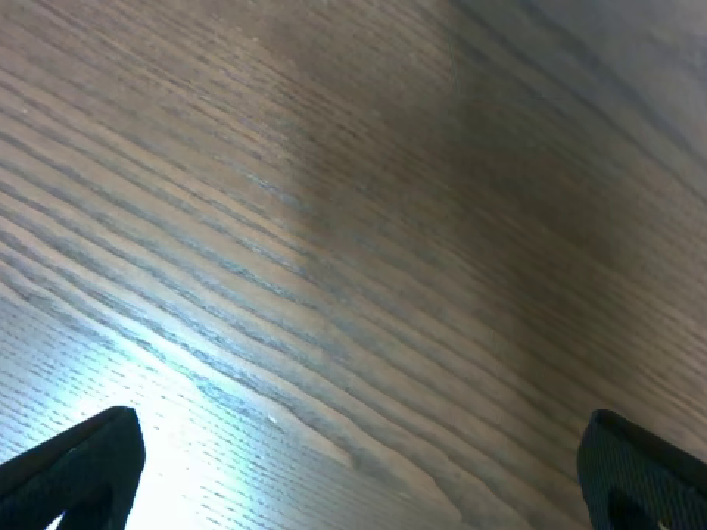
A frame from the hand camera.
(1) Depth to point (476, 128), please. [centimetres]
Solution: 21.8
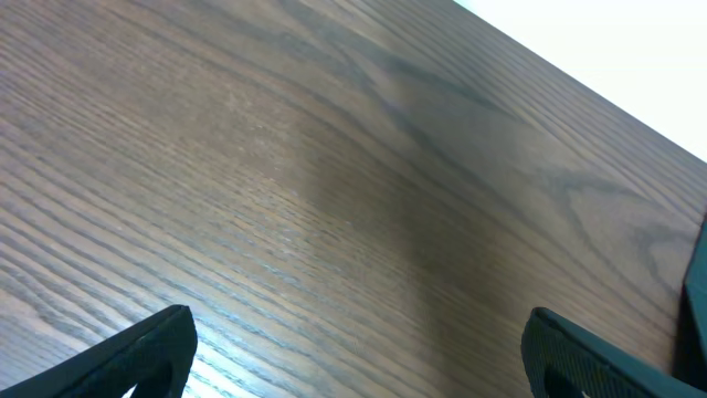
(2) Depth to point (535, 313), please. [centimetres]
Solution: 9.1
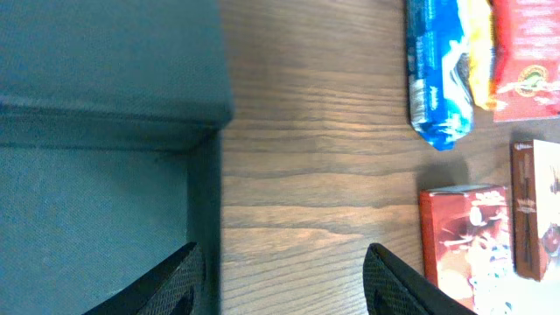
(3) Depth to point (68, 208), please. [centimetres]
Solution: 13.9
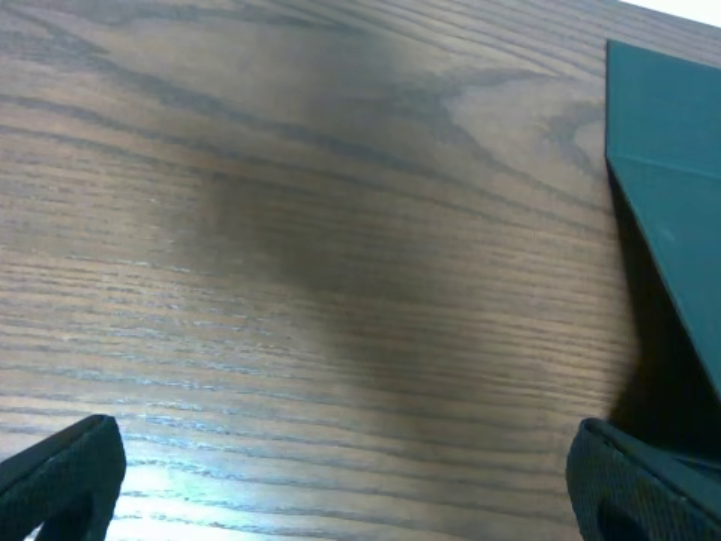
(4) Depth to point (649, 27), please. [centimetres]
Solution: 32.4
